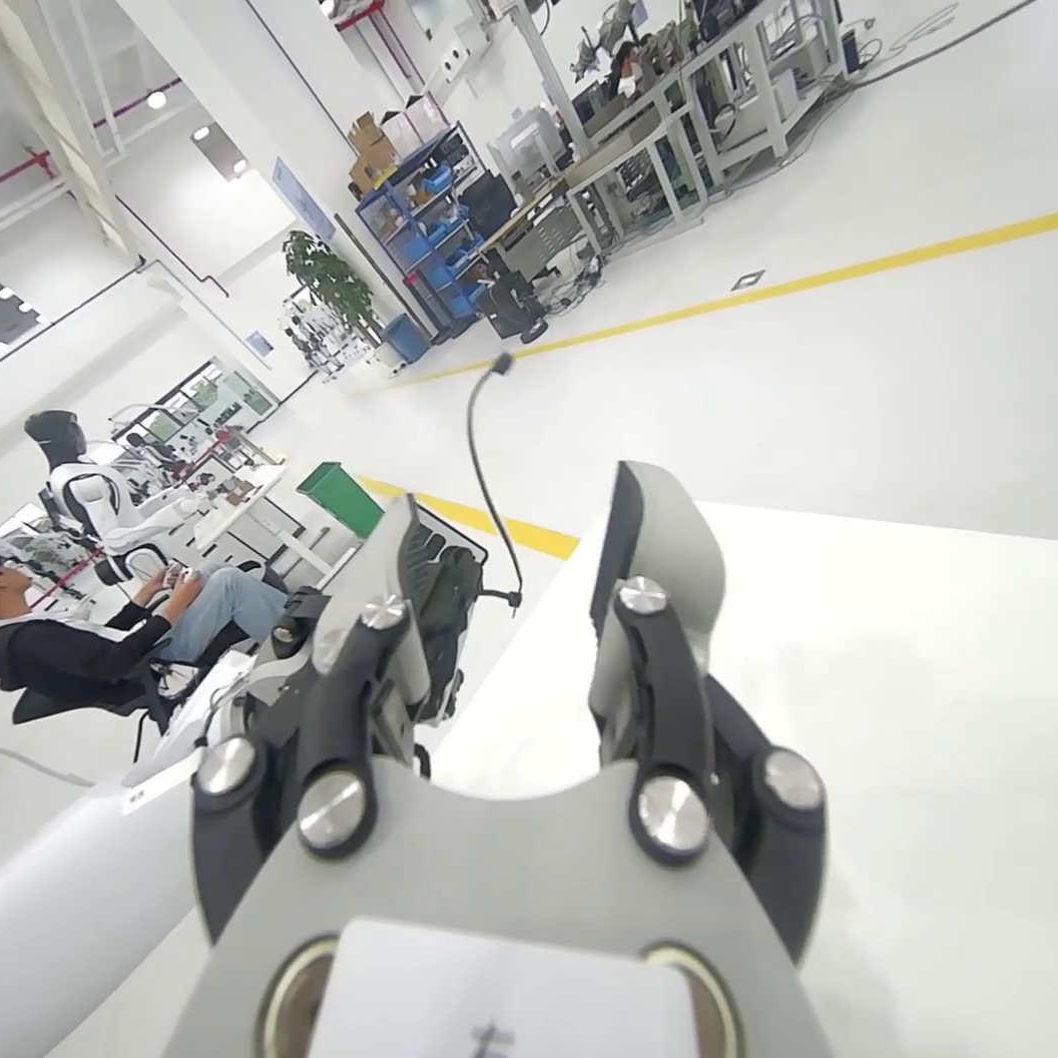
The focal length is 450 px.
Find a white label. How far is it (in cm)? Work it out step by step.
Location: (408, 990)
Endpoints: (328, 988), (687, 988)
Size in the image = 687 − 328 = 359 px
True size ≈ 3.6 cm
Depth = focal length × true size ÷ size in the image = 450 × 3.6 ÷ 359 = 4.5 cm
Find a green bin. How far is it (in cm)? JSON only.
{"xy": [328, 486], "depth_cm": 247.0}
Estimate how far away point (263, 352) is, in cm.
634.0
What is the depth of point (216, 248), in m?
5.99
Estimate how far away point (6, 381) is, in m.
5.09
